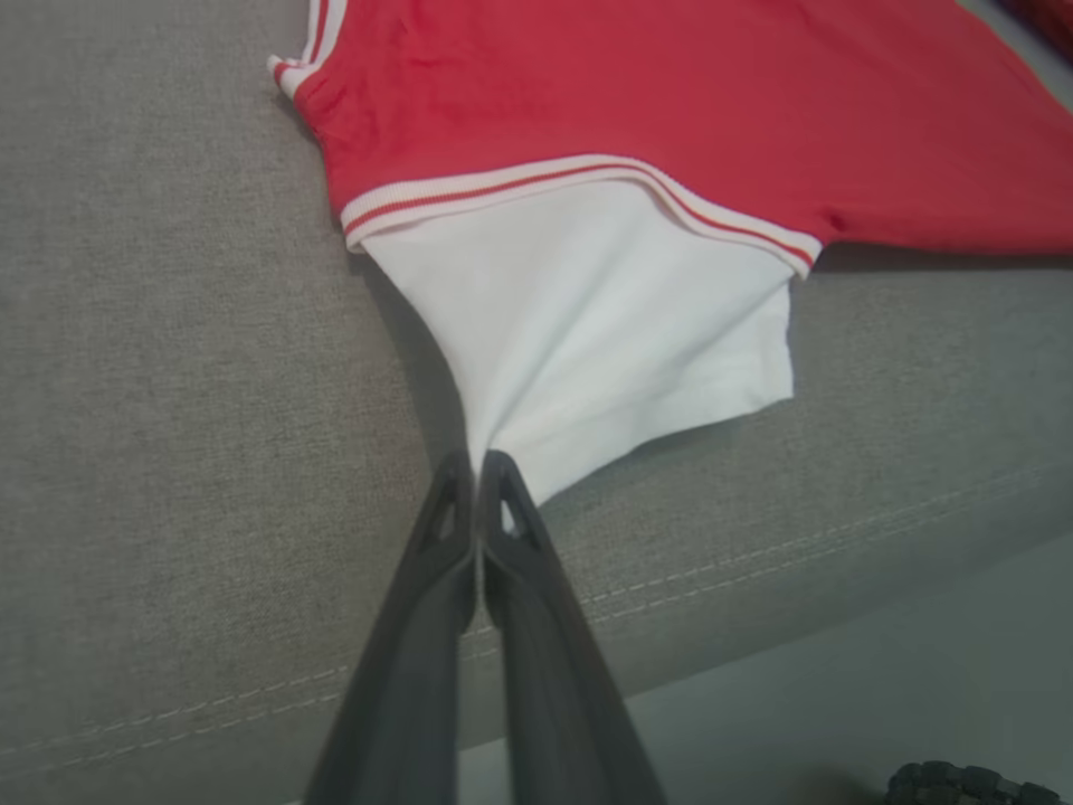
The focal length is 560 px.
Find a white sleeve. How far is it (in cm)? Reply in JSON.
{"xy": [590, 325], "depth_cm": 15.1}
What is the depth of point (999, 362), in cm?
22.3
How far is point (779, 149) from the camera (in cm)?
22.1
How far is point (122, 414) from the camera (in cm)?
14.8
